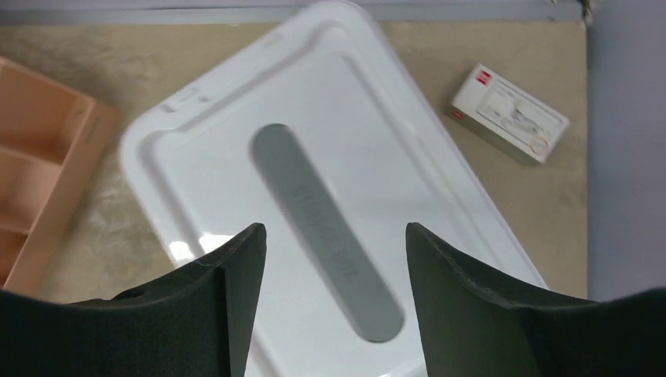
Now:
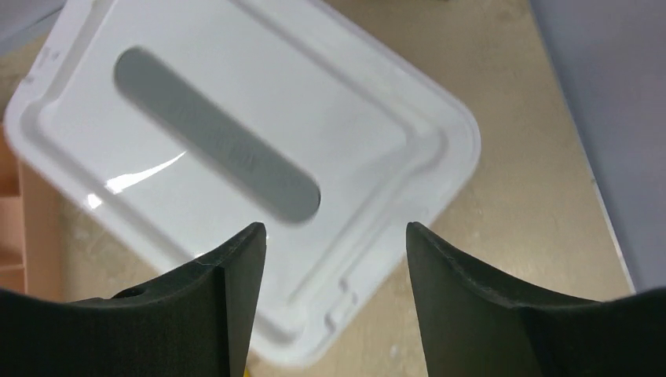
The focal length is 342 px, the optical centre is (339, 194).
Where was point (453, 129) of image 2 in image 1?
hidden
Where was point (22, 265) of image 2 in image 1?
[27, 232]
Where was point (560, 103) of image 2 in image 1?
[585, 287]
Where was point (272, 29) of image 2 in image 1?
[418, 174]
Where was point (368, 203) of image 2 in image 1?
hidden
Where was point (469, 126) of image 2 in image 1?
hidden
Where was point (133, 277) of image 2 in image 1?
[132, 283]
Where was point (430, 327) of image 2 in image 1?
on the gripper
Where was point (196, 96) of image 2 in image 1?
[323, 197]
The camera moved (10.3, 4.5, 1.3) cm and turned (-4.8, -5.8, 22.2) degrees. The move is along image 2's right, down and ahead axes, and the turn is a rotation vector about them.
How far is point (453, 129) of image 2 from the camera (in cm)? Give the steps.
In image 1: hidden, so can't triangulate
Estimated depth ≈ 20.1 cm
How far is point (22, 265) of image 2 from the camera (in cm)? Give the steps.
In image 1: (27, 232)
Lens distortion: small
Corrected for the turn = (27, 232) rotated by (4.8, 5.8, -22.2) degrees = (117, 300)
Parallax in x = 117 - 22 = 95 px
Pixels from centre = 117 - 339 = -222 px
Depth = (focal length · move right - pixels from centre · move ahead) / parallax = (342 · 10.3 - (-222) · 1.3) / 95 = (3522.6 - (-288.6)) / 95 = 3811.2 / 95 = 40.1 cm
